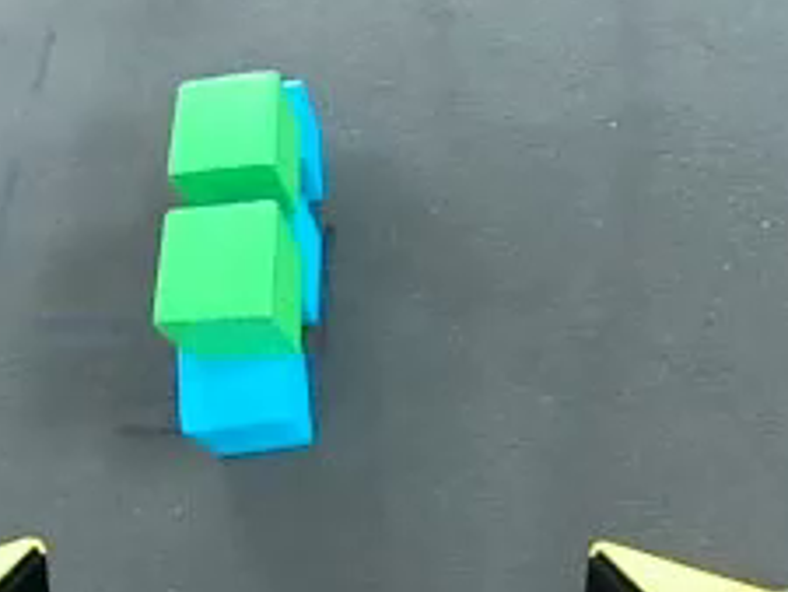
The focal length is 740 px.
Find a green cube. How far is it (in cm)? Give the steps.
Pixel: (229, 271)
Edge pixels: (227, 204), (227, 355)
Apparent size = 355 - 204 = 151 px
Real size ≈ 3.7 cm
Distance from the camera = focal length × real size / apparent size = 740 × 3.7 / 151 = 18.1 cm
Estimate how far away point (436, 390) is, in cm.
21.3
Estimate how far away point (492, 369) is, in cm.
21.1
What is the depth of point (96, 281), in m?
0.252
